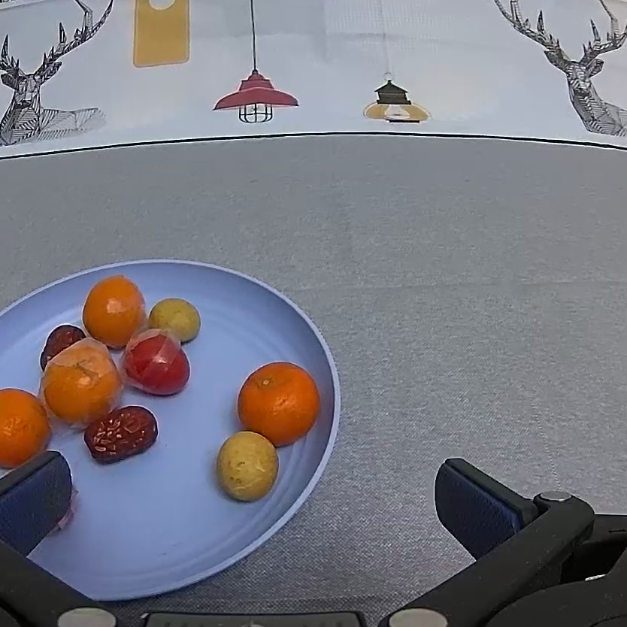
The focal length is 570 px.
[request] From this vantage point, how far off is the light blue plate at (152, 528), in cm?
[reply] Roughly 22.5 cm.
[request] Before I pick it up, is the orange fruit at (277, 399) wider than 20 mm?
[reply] Yes.
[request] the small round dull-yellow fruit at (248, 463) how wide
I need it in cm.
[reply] 2.5 cm, roughly.
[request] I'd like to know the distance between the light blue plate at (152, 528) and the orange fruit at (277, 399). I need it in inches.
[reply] The distance is about 3.0 in.
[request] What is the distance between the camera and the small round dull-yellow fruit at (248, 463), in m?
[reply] The camera is 0.222 m from the small round dull-yellow fruit at (248, 463).
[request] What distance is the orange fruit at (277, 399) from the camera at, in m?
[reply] The camera is 0.239 m from the orange fruit at (277, 399).
